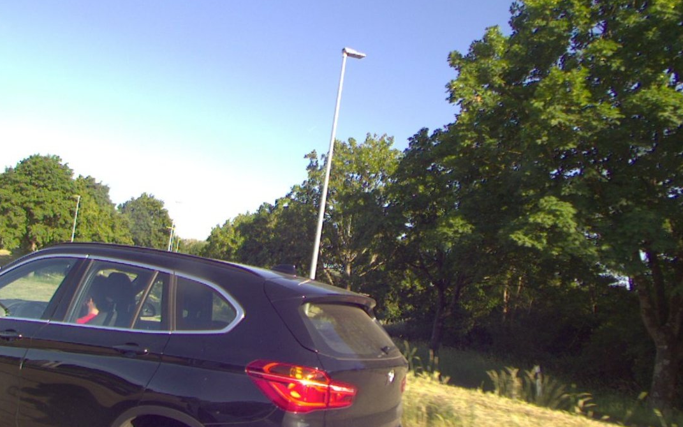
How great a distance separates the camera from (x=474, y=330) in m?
45.5

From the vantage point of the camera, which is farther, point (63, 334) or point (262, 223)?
point (262, 223)

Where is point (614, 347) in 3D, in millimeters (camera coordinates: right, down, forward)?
(13226, 6371, 32133)

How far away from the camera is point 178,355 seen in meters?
3.09

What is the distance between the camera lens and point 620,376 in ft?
104

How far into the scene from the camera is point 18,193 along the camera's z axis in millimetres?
66582

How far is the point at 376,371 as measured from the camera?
2.88 meters

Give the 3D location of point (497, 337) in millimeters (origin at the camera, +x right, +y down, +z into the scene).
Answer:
(9333, 7285, 39104)

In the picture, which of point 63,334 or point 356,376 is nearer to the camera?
point 356,376

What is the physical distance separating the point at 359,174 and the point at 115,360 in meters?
40.3

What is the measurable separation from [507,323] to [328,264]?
13.4m

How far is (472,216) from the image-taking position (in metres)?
21.9

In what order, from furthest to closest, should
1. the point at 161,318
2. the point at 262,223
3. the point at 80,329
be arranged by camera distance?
the point at 262,223 → the point at 80,329 → the point at 161,318

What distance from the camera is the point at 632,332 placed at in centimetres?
2825

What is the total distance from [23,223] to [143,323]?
71.8 metres

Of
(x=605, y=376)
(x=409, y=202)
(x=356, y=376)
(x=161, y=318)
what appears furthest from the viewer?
(x=605, y=376)

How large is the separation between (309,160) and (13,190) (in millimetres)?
40713

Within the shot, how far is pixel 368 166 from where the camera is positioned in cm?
4062

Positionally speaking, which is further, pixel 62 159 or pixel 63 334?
pixel 62 159

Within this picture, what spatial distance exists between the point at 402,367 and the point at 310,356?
49 centimetres

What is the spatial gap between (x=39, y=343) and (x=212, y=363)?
4.21 ft

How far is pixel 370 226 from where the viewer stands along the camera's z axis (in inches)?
1166

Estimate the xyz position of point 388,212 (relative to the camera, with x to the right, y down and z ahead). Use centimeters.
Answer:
(205, -1, 2894)
